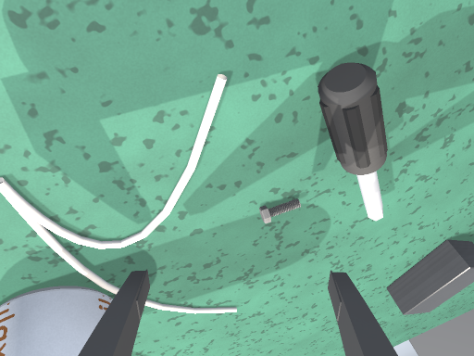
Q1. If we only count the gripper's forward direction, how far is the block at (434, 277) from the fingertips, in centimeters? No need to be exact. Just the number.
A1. 12

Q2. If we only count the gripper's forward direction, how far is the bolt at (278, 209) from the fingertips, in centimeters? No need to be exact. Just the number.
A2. 4

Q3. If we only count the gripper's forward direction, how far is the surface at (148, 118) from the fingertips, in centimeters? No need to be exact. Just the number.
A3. 1

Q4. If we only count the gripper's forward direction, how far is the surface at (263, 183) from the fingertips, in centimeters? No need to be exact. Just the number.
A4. 4

